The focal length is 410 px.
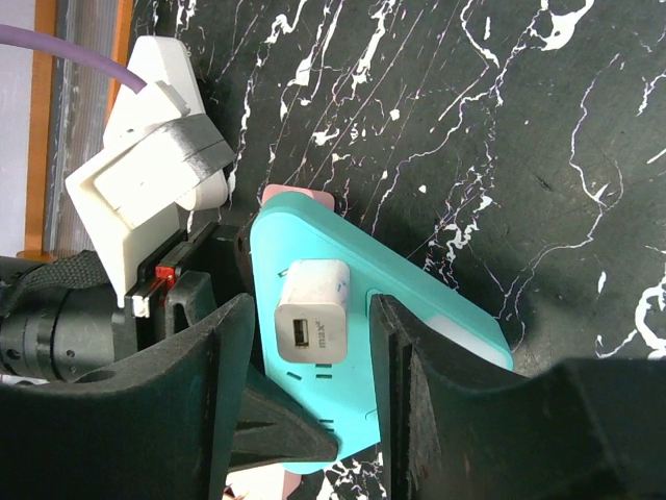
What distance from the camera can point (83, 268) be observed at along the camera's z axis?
18.9 centimetres

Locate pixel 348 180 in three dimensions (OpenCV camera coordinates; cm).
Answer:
(0.9, -4.8, 26.9)

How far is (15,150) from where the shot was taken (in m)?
0.562

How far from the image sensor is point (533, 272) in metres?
0.209

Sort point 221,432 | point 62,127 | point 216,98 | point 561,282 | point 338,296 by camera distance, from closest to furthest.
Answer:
1. point 221,432
2. point 338,296
3. point 561,282
4. point 216,98
5. point 62,127

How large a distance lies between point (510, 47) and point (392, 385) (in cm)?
19.1

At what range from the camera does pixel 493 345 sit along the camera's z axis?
18.1 cm

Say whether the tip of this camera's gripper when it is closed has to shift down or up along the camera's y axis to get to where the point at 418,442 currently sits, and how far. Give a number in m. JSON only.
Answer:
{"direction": "down", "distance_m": 0.017}

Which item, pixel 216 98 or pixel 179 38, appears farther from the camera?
pixel 179 38

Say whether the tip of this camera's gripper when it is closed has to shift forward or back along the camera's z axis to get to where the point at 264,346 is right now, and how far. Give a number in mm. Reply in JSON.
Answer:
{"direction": "forward", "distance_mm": 38}

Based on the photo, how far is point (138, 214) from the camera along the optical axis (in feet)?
0.494

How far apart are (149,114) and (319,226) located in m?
0.088

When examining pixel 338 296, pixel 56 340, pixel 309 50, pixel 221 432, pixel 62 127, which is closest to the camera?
pixel 221 432

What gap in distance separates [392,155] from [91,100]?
14.88 inches

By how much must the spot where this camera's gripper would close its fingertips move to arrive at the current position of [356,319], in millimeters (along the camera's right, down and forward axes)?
(18, 12, 29)

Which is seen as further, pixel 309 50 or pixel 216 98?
pixel 216 98

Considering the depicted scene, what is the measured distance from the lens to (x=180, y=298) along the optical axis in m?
0.155

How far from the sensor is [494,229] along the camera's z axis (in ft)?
0.715

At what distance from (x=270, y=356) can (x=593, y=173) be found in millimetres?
174

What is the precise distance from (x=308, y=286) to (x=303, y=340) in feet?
0.062

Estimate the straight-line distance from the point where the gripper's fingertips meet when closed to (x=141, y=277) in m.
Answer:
0.073

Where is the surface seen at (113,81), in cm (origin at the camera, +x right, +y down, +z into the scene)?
(-20.7, -16.2, 38.2)

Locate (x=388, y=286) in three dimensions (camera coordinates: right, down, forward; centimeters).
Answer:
(2.3, 1.4, 17.2)

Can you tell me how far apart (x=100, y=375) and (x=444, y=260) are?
0.193m

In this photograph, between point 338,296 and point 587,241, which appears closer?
point 338,296

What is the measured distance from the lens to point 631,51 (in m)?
0.179

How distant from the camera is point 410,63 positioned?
0.238 m
